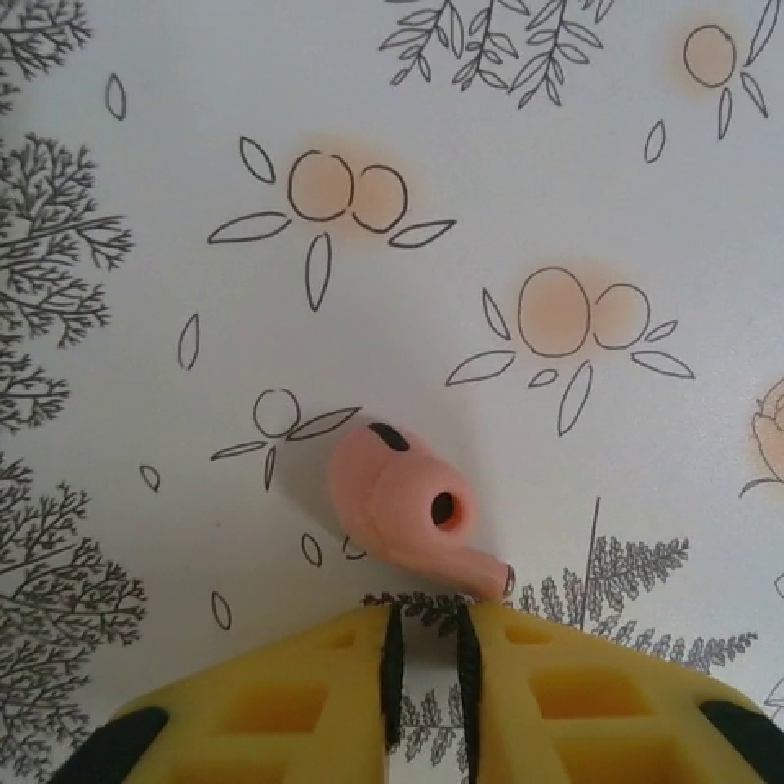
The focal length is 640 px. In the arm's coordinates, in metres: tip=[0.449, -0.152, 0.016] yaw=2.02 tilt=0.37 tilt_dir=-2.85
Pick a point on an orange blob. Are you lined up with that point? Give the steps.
Orange blob: at (322, 187)
Spot straight below the gripper: (430, 631)
Error right in the image ≈ -0.013 m
Error up in the image ≈ 0.064 m
Image right, in the arm's axes = (cos(yaw), sin(yaw)) = (cos(2.02), sin(2.02)) = (-0.434, 0.901)
Image up, in the arm's axes = (-sin(yaw), cos(yaw)) = (-0.901, -0.434)
Move = error right * image right + error up * image up = -0.013 * (-0.434, 0.901) + 0.064 * (-0.901, -0.434) = (-0.052, -0.039) m
Goal = tip + move = (0.449, -0.152) + (-0.052, -0.039) = (0.397, -0.191) m
Distance to move = sqrt((-0.052)^2 + (-0.039)^2) = 0.065 m
Lined up (within 0.02 m)? 0.065 >= 0.02, so no
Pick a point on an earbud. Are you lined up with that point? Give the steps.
Earbud: at (405, 507)
Spot straight below the gripper: (430, 631)
Error right in the image ≈ -0.003 m
Error up in the image ≈ 0.023 m
Image right, in the arm's axes = (cos(yaw), sin(yaw)) = (cos(2.02), sin(2.02)) = (-0.434, 0.901)
Image up, in the arm's axes = (-sin(yaw), cos(yaw)) = (-0.901, -0.434)
Move = error right * image right + error up * image up = -0.003 * (-0.434, 0.901) + 0.023 * (-0.901, -0.434) = (-0.019, -0.013) m
Goal = tip + move = (0.449, -0.152) + (-0.019, -0.013) = (0.430, -0.165) m
Distance to move = sqrt((-0.019)^2 + (-0.013)^2) = 0.023 m
Lined up (within 0.02 m)? 0.023 >= 0.02, so no
